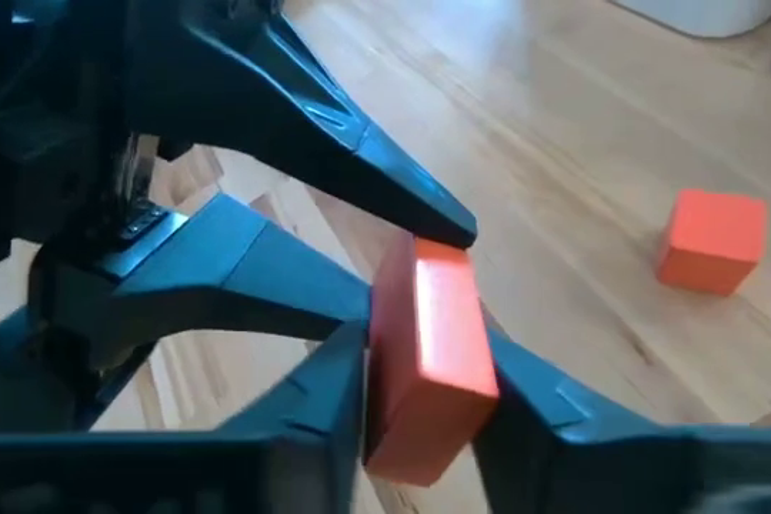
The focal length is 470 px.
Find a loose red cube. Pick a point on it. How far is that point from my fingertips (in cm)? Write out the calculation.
Where the fingertips would meet: pixel (415, 337), depth: about 10.9 cm
Loose red cube: pixel (713, 244), depth: about 17.8 cm
Forward = object depth - fingertip depth = 17.8 - 10.9 = 6.9 cm
Right of the fingertips: about 12.2 cm
Down from the fingertips: about -2.4 cm
Distance = sqrt(forward^2 + right^2 + down^2) = sqrt(6.9^2 + 12.2^2 + (-2.4)^2) = 14.2 cm
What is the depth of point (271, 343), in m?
0.252
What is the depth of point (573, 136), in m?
0.258
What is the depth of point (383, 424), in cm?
8.7
